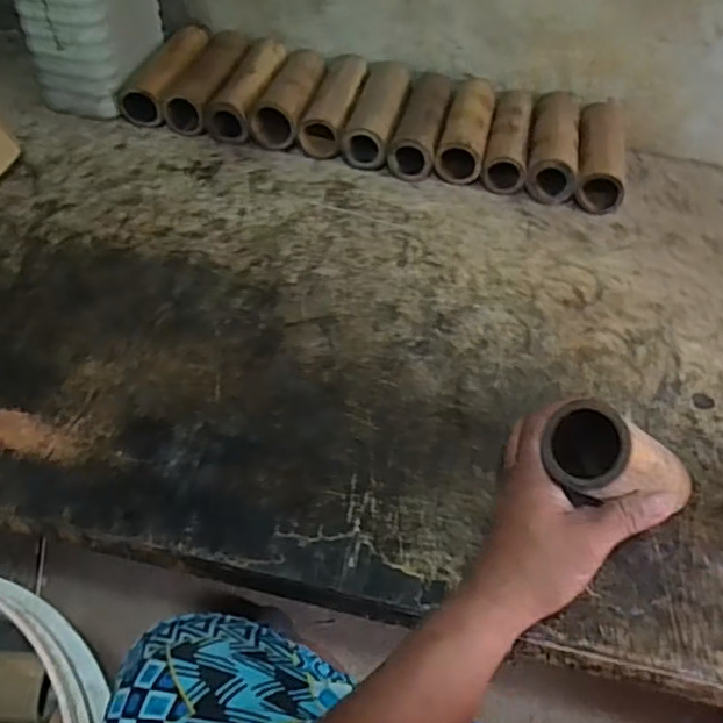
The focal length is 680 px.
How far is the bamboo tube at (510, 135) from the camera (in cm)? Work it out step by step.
Edge pixels: (514, 90), (500, 194)
Actual span ≈ 13.0 cm
Span in pixels = sqrt((514 - 500)^2 + (194 - 90)^2) = 105 px
Distance from the camera = focal length * actual span / span in pixels = 680 * 13.0 / 105 = 84.2 cm
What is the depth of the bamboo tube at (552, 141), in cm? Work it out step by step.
Edge pixels: (561, 91), (548, 204)
Actual span ≈ 14.0 cm
Span in pixels = sqrt((561 - 548)^2 + (204 - 91)^2) = 114 px
Distance from the camera = focal length * actual span / span in pixels = 680 * 14.0 / 114 = 83.5 cm
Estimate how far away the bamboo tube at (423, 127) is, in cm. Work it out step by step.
Edge pixels: (432, 72), (405, 180)
Actual span ≈ 13.7 cm
Span in pixels = sqrt((432 - 405)^2 + (180 - 72)^2) = 111 px
Distance from the camera = focal length * actual span / span in pixels = 680 * 13.7 / 111 = 83.9 cm
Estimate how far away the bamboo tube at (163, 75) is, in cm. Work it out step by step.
Edge pixels: (193, 23), (136, 125)
Actual span ≈ 15.0 cm
Span in pixels = sqrt((193 - 136)^2 + (125 - 23)^2) = 117 px
Distance from the camera = focal length * actual span / span in pixels = 680 * 15.0 / 117 = 87.2 cm
